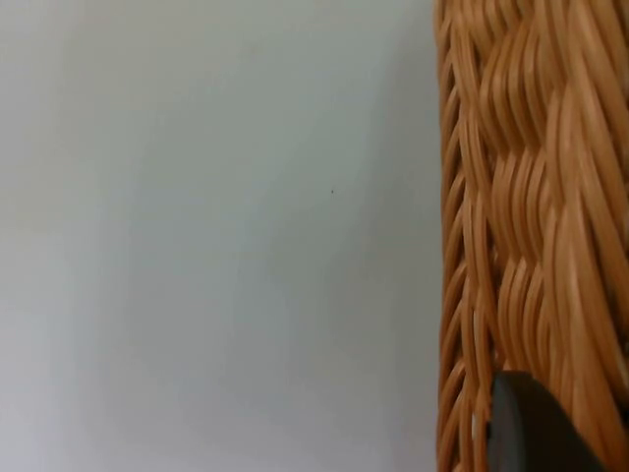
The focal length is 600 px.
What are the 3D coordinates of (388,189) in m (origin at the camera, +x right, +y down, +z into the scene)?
(0.039, -0.032, 0.330)

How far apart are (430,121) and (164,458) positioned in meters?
0.226

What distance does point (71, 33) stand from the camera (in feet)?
0.840

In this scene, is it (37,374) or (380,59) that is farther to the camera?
(380,59)

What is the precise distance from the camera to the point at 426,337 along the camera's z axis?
1.096 feet

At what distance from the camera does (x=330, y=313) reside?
12.06 inches

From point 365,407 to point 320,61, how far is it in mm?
181

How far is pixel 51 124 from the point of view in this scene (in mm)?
249

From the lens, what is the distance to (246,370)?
0.926 ft

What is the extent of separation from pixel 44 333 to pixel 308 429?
129 mm

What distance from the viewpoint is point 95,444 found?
9.78 inches

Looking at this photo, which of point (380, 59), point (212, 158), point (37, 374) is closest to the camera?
point (37, 374)

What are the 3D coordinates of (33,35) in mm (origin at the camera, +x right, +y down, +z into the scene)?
(-116, -86, 249)

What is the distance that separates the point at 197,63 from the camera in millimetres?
282

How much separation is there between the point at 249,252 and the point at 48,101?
0.106 metres

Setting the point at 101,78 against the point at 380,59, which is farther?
the point at 380,59

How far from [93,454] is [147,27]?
0.185 m

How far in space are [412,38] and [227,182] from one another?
0.470ft

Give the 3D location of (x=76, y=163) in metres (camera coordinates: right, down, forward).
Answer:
(-0.101, -0.035, 0.253)

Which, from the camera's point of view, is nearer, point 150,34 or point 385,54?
point 150,34

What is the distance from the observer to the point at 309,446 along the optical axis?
0.969 ft

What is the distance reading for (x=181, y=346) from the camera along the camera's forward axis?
0.268 m

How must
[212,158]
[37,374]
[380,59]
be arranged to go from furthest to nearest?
[380,59] > [212,158] > [37,374]
